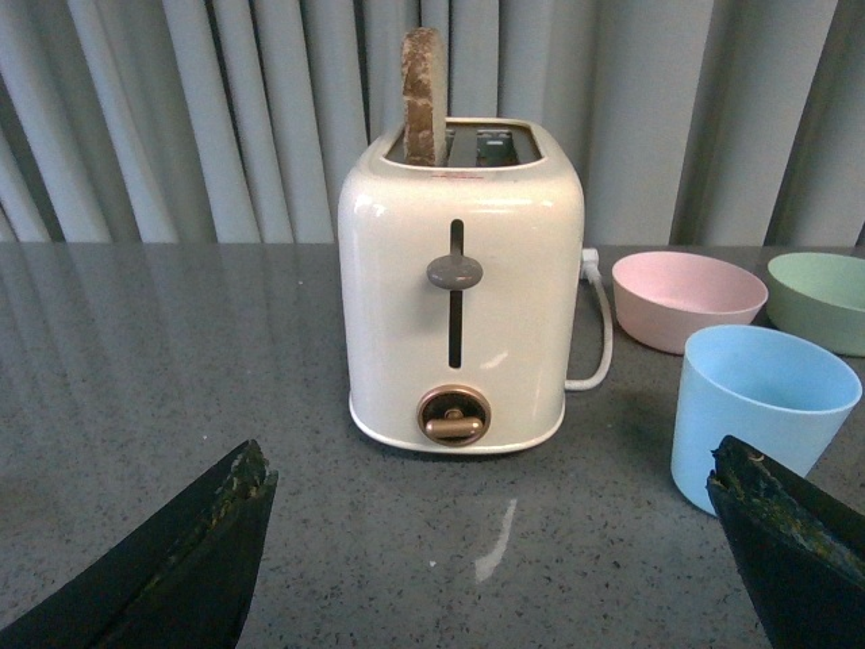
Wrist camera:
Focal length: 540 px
1. Operator check: the cup left or right of TCP?
A. right B. left
A
2. To center the gripper on the pale green round bowl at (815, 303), go left or right?
A. right B. left
A
3. How far away along the pointing direction is the pale green round bowl from the gripper fingertips?
A. 496 millimetres B. 285 millimetres C. 1501 millimetres D. 863 millimetres
B
